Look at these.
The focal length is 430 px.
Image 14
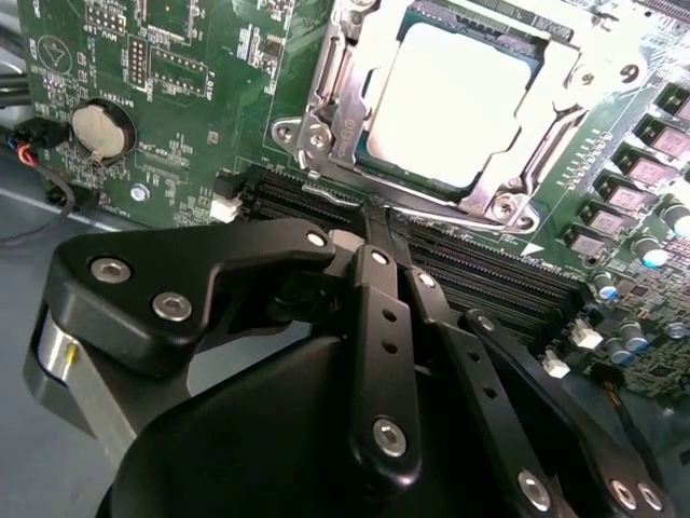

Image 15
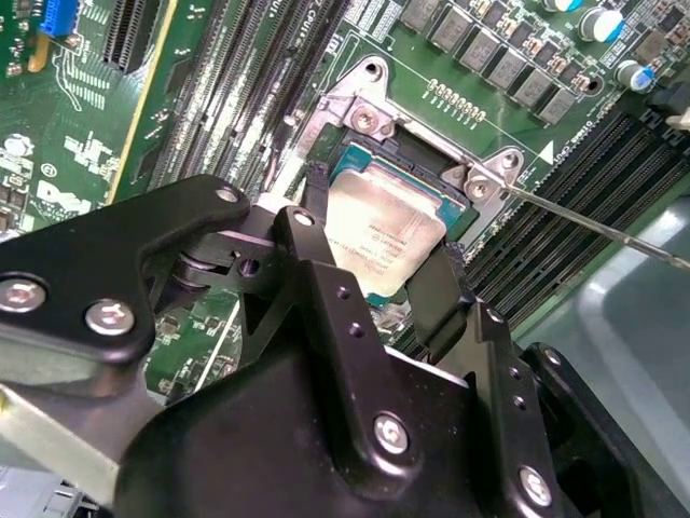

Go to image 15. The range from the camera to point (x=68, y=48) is 13 cm.
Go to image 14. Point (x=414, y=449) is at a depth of 6 cm.
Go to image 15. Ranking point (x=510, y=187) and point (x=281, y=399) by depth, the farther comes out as point (x=510, y=187).
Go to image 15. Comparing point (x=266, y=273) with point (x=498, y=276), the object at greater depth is point (x=498, y=276).
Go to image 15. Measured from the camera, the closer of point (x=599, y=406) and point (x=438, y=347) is point (x=599, y=406).
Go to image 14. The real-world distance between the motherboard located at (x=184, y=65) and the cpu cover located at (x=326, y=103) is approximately 5 cm.
